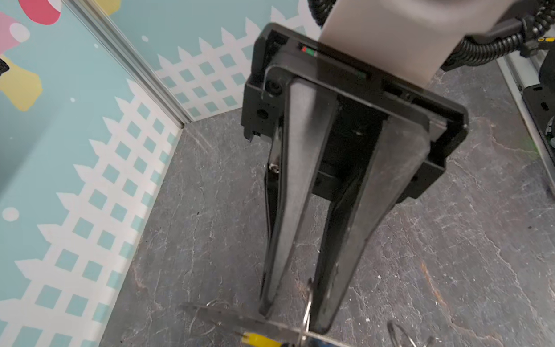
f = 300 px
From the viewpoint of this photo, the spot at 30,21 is 58 centimetres away.
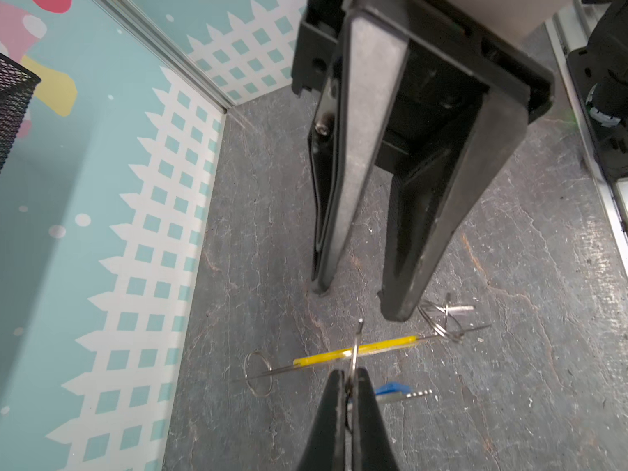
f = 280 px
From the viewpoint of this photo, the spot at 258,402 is 47 centimetres away.
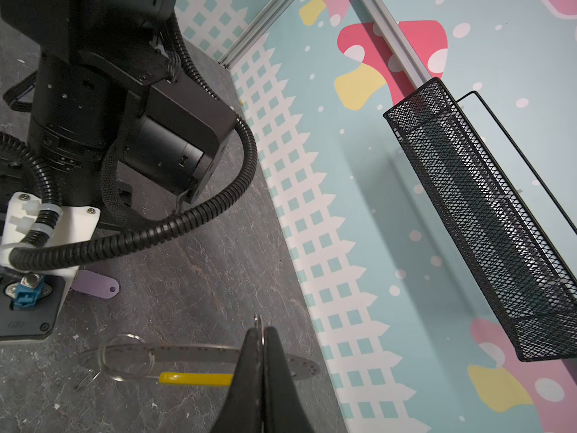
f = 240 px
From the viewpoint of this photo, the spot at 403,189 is 57 centimetres away.
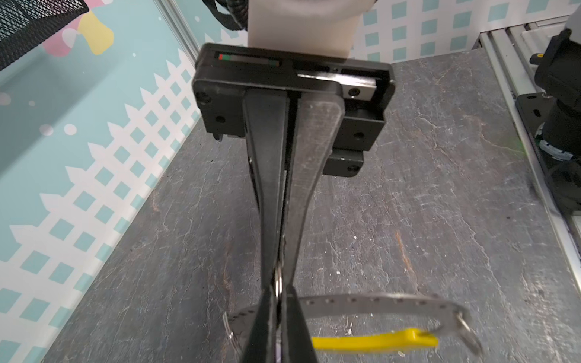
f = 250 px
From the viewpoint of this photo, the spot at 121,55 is 55 centimetres away.
